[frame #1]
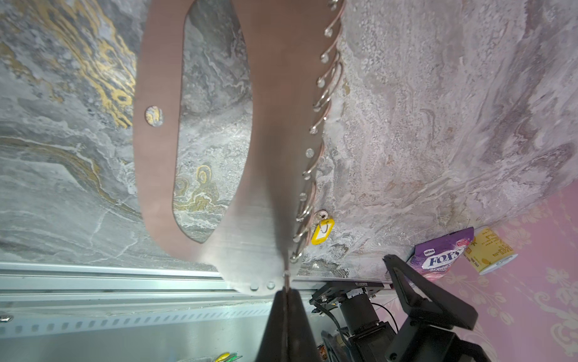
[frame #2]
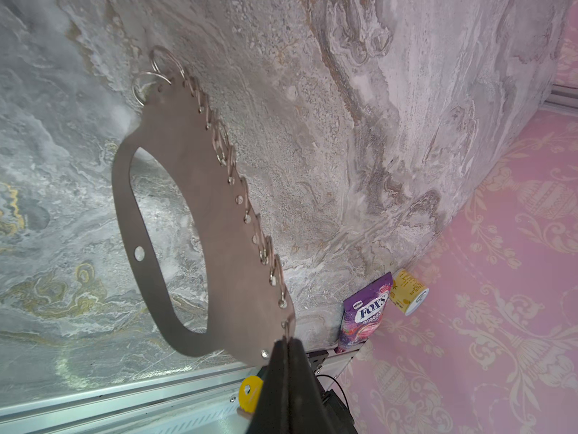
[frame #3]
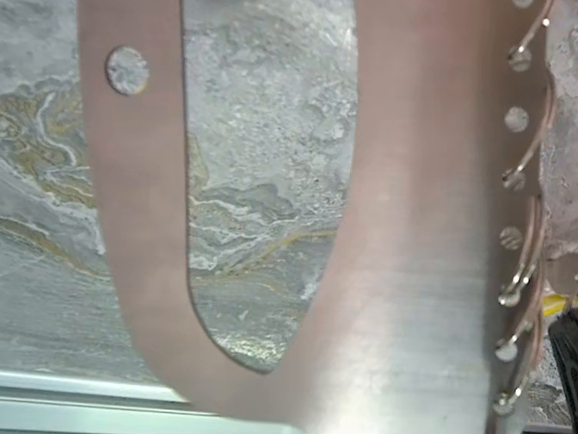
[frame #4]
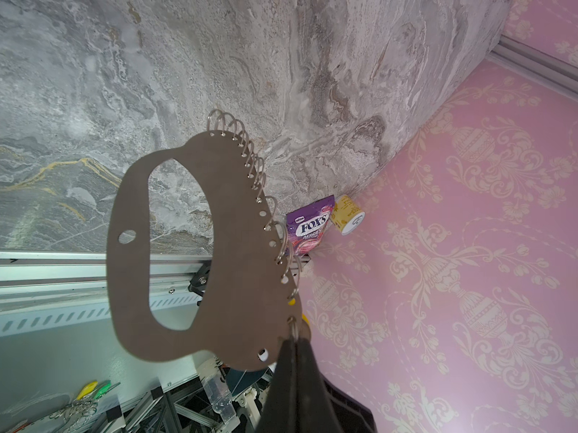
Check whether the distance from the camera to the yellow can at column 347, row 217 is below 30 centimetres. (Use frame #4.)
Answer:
No
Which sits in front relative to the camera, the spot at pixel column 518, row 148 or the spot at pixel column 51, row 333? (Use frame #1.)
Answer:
The spot at pixel column 51, row 333
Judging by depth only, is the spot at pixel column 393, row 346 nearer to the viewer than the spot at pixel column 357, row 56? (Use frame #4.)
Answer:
No
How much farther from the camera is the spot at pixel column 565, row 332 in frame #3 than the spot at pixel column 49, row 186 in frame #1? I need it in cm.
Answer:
5.2 centimetres
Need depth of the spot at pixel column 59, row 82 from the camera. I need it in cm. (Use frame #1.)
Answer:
9.7 centimetres
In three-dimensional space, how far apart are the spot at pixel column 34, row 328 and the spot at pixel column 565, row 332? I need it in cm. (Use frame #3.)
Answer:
17.6 centimetres
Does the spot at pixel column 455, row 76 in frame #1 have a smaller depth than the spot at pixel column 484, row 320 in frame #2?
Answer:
Yes
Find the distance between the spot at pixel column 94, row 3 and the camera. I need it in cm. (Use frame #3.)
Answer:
13.7 centimetres
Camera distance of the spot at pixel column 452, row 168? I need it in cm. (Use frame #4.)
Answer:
62.3 centimetres
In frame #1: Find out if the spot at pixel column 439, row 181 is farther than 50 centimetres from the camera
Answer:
No
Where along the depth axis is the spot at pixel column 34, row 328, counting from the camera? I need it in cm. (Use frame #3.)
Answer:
23.4 centimetres
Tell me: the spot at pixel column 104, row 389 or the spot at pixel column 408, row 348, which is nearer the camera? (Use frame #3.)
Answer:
The spot at pixel column 408, row 348
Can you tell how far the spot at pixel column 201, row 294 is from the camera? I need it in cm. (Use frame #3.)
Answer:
22.5 centimetres
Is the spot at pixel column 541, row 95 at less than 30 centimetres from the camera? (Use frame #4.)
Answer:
No
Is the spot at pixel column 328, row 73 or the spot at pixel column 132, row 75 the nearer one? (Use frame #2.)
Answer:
The spot at pixel column 132, row 75
